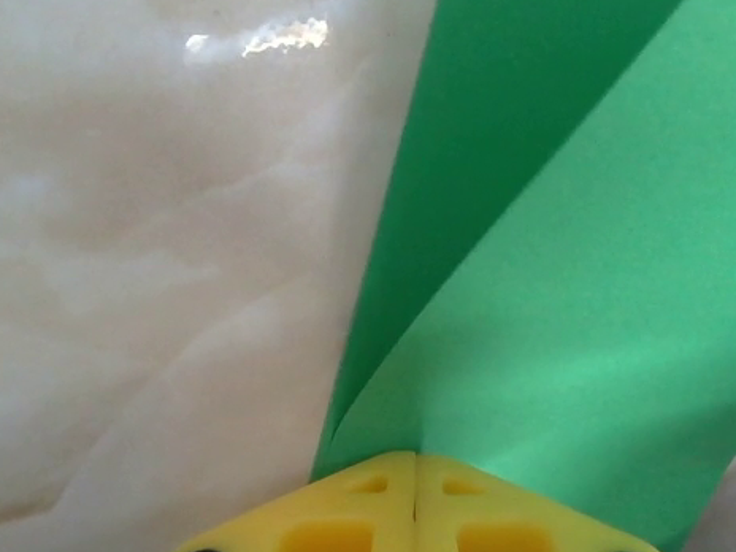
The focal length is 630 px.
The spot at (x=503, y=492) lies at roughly seventy-eight millimetres from the camera.
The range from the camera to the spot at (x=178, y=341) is seventy-one millimetres.
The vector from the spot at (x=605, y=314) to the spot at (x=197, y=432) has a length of sixty-three millimetres.
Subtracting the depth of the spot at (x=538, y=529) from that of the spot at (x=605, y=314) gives twenty-eight millimetres.
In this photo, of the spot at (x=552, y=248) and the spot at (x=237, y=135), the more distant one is the spot at (x=552, y=248).
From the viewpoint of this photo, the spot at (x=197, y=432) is seventy-six millimetres away.
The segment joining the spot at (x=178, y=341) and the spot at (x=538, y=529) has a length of forty-five millimetres.
